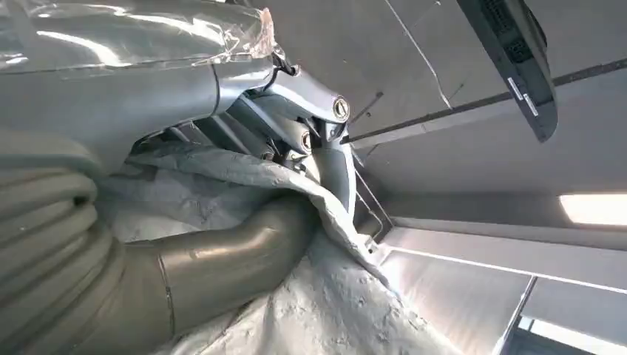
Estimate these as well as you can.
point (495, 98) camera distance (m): 1.89
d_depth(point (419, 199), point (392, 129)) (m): 0.80
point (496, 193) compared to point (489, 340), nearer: point (489, 340)
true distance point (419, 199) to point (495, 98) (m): 1.63
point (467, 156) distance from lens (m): 2.58
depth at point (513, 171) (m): 2.46
